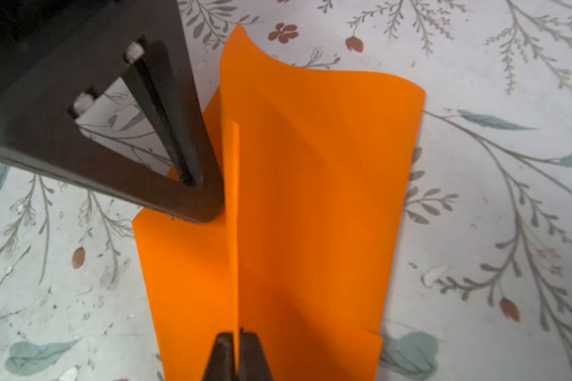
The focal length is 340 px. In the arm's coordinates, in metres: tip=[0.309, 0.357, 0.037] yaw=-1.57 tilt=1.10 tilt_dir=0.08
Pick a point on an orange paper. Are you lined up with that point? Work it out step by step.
Orange paper: at (279, 271)
Where the gripper would land if lowered straight down: (244, 362)
Gap right in the image ≈ 0.014 m
Gap up in the image ≈ 0.026 m
Image right, in the arm's axes = (cos(yaw), sin(yaw)) = (cos(-1.57), sin(-1.57)) = (0.001, -1.000)
Image up, in the arm's axes = (-sin(yaw), cos(yaw)) = (1.000, 0.001)
Move = gap right · image right + gap up · image up = 0.014 · (0.001, -1.000) + 0.026 · (1.000, 0.001) = (0.026, -0.014) m
New position = tip + move = (0.309, 0.357) + (0.026, -0.014) = (0.335, 0.343) m
Length of the move = √(0.026² + (-0.014)²) = 0.030 m
Lined up (within 0.02 m)? 0.030 ≥ 0.02, so no
